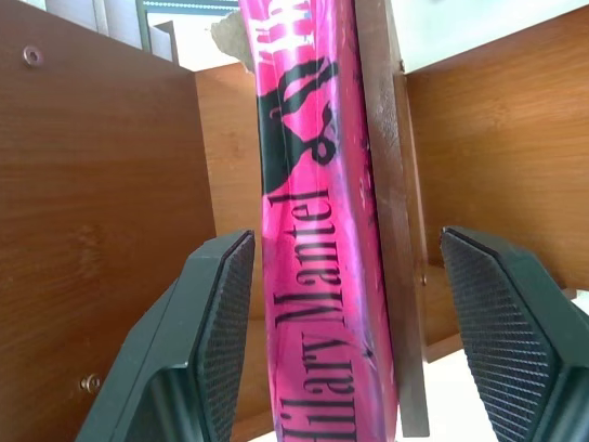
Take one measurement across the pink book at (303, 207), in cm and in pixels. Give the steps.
Real span ~ 2.9 cm
Endpoints: (262, 212), (374, 200)
Apparent span = sqrt((374 - 262)**2 + (212 - 200)**2) = 113 px
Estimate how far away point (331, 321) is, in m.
0.097
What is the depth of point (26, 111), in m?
0.165
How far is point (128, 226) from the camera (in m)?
0.221
